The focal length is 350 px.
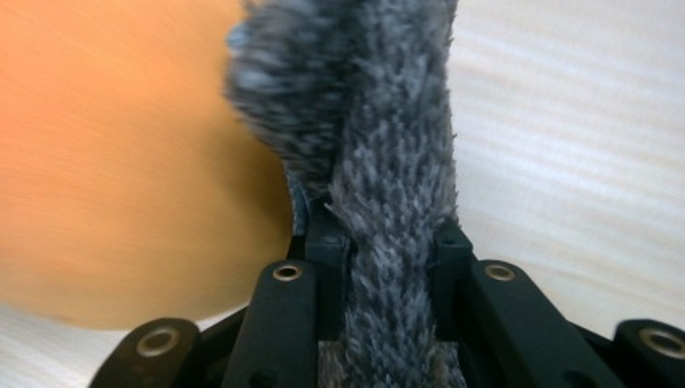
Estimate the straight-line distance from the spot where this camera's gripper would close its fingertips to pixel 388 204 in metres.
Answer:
0.039

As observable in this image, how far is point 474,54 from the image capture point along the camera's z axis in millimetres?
176

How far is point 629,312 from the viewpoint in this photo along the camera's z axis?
0.463ft

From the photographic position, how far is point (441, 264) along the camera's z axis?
0.075 m

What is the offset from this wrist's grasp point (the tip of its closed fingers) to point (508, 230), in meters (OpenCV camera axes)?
(0.063, 0.007, 0.039)

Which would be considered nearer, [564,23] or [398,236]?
[398,236]

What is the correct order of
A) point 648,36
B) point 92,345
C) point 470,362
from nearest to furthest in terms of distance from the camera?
point 470,362 < point 92,345 < point 648,36

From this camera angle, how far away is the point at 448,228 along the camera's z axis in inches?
3.16

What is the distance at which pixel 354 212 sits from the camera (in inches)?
2.98

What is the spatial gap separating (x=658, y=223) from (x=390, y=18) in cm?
15.9

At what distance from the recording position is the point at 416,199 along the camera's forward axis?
7.5 centimetres

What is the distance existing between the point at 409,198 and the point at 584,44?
0.168 meters

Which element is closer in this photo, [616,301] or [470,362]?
[470,362]

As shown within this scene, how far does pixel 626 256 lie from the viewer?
0.483 ft

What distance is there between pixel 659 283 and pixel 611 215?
0.032 metres

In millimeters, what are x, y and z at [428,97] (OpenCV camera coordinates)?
(18, -20, 73)

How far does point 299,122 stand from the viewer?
0.078 meters

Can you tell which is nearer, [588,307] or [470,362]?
[470,362]

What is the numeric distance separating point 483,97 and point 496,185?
4.4 centimetres

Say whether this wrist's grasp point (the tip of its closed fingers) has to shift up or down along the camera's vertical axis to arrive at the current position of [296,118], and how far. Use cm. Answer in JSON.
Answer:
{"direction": "up", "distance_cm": 2.5}

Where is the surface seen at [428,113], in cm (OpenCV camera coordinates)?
(1.8, -1.7, 7.3)

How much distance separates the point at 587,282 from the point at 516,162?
5.8 cm

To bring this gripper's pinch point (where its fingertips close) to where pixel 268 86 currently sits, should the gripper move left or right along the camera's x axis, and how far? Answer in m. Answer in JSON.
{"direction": "left", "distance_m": 0.024}

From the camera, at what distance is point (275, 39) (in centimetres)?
6.8

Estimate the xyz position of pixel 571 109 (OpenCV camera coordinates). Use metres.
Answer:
(0.110, -0.041, 0.167)

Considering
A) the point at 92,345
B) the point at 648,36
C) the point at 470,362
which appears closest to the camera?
the point at 470,362

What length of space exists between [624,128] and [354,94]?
0.520 feet
